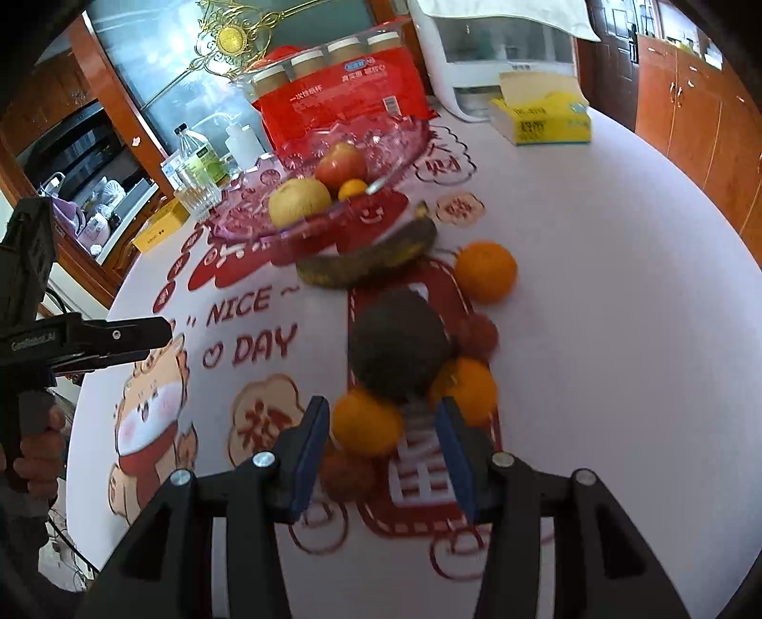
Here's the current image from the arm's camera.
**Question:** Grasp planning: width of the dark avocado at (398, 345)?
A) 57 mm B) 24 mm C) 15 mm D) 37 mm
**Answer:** A

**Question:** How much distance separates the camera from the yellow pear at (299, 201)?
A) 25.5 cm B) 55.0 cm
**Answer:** A

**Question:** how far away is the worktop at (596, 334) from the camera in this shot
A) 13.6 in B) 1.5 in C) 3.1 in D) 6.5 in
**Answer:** D

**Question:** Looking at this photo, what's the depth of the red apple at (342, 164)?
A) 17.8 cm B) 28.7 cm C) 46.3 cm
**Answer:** B

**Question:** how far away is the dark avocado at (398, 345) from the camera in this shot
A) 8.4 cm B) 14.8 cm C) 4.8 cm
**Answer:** B

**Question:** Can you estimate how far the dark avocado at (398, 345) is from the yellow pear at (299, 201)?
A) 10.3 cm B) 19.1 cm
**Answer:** B

